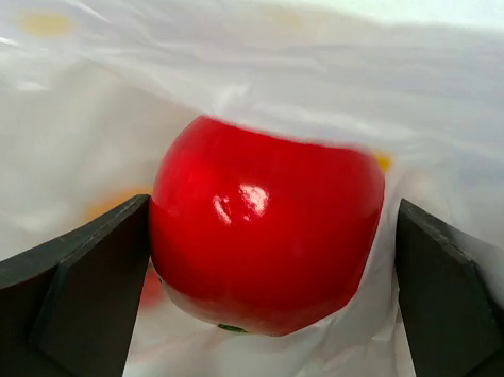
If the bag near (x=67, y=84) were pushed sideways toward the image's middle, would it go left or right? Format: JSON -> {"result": "right"}
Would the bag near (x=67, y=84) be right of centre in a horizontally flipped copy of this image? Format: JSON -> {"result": "yes"}
